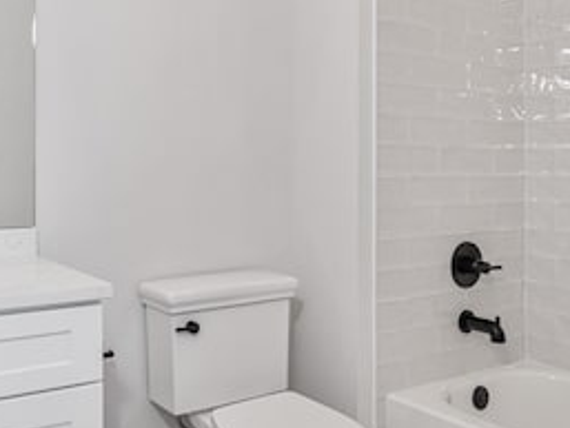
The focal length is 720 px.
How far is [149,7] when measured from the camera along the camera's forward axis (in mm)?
2145

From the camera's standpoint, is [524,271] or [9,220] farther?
[524,271]

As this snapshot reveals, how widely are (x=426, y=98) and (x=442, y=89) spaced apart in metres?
0.08

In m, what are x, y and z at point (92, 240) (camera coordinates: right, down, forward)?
(-0.57, 0.08, 2.08)

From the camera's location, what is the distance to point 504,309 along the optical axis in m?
2.67

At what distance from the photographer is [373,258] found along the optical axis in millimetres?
2277

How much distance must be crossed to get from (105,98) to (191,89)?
298 mm

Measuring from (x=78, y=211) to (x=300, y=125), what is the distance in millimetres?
825

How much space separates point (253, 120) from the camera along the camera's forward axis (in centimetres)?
240

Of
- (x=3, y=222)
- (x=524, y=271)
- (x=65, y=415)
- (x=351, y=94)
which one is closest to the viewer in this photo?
(x=65, y=415)

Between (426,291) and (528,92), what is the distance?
0.86 m

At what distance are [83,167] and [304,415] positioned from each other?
0.93 meters

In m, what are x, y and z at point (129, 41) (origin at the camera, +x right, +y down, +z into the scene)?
(-0.47, -0.52, 2.11)

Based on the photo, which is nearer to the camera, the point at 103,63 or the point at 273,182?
the point at 103,63

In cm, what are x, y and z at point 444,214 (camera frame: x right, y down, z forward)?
(52, -1, 245)

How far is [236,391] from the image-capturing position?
2176mm

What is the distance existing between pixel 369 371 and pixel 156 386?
656 mm

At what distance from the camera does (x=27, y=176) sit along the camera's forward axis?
1947 millimetres

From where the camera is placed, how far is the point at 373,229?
7.43 feet

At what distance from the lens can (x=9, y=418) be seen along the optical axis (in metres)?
1.44

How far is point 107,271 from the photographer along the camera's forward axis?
212 cm

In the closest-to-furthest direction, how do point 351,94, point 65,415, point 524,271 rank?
point 65,415
point 351,94
point 524,271

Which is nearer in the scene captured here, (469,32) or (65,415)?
(65,415)
